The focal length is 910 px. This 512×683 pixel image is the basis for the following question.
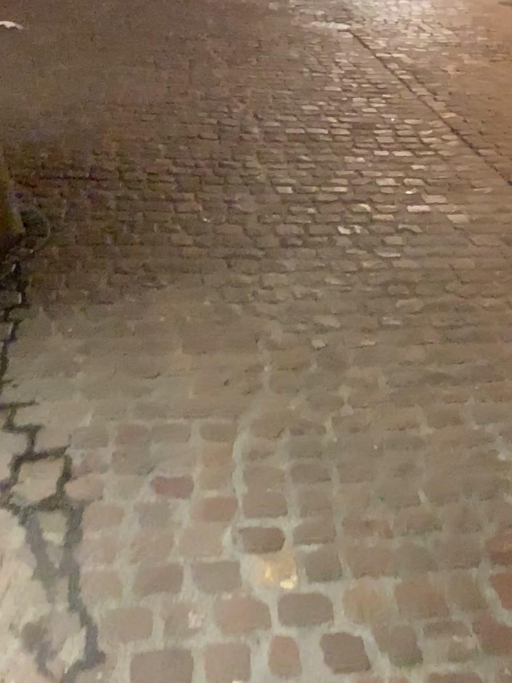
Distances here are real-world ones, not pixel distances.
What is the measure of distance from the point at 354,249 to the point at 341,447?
1.21 meters

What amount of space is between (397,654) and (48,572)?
26.7 inches

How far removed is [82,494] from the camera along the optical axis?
1969 mm

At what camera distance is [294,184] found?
147 inches

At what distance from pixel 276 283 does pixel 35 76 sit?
108 inches

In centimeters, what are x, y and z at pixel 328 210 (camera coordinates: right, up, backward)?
(28, 50, -351)

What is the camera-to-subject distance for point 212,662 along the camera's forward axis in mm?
1574

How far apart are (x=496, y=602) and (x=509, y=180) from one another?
2.61 metres

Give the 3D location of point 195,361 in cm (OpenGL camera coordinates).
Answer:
(-16, -5, -248)

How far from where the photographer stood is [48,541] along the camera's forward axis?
1.83 m

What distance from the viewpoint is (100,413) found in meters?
2.24

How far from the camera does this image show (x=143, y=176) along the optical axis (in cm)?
374

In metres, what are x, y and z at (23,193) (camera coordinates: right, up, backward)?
(-0.87, 0.55, -3.49)

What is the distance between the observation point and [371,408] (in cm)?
230

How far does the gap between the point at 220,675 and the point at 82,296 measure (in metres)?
1.51

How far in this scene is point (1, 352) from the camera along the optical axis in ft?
8.16

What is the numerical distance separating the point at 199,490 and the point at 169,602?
338mm

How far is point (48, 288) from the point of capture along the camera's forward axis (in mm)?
2844
